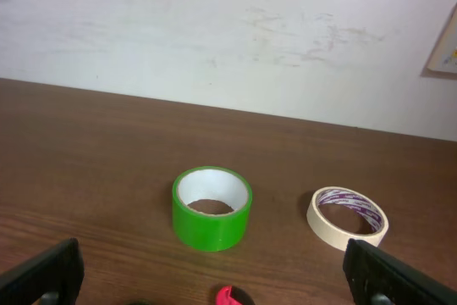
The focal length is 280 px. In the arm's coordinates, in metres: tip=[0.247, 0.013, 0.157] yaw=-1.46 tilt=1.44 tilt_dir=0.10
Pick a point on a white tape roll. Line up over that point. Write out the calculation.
White tape roll: at (345, 218)
Where the gripper would land: below the image
Error right in the image ≈ 0.185 m
Error up in the image ≈ 0.199 m
Image right, in the arm's axes = (cos(yaw), sin(yaw)) = (cos(-1.46), sin(-1.46)) = (0.111, -0.994)
Image up, in the arm's axes = (-sin(yaw), cos(yaw)) = (0.994, 0.111)
Move = error right × image right + error up × image up = 0.185 × (0.111, -0.994) + 0.199 × (0.994, 0.111) = (0.218, -0.162) m
New position = tip + move = (0.247, 0.013) + (0.218, -0.162) = (0.465, -0.149) m
Distance to move = √(0.218² + (-0.162)²) = 0.272 m
Already lined up (within 0.02 m)? 0.272 ≥ 0.02, so no
